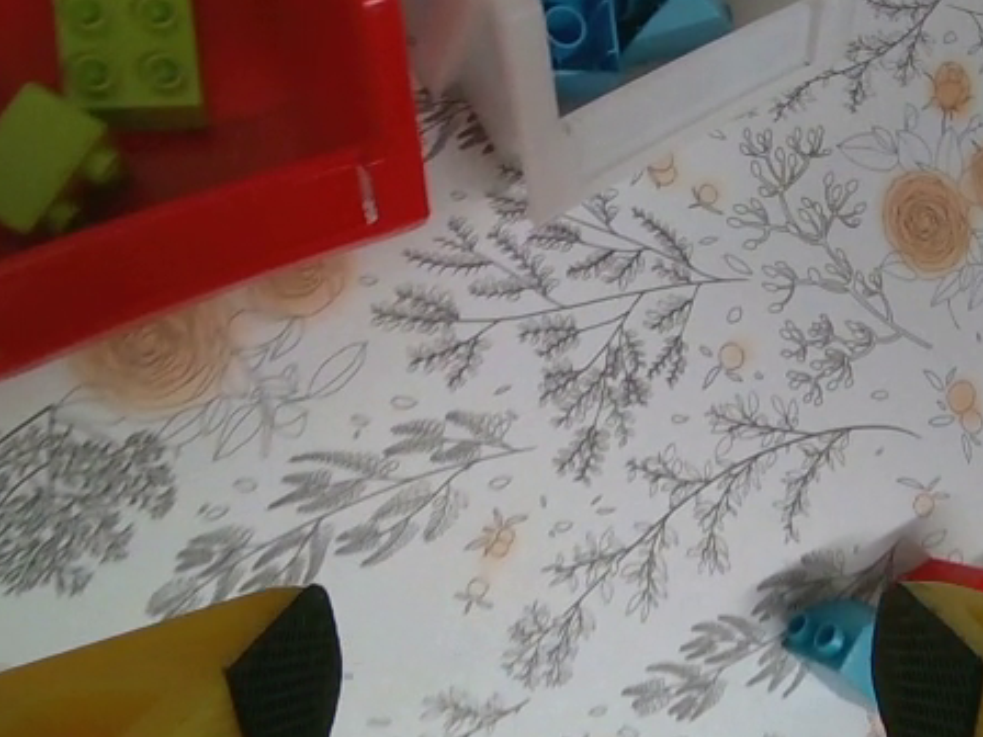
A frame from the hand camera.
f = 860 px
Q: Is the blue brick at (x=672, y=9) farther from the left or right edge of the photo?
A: left
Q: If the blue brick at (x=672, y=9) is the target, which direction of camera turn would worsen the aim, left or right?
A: left
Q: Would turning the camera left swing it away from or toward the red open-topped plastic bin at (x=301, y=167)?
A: toward
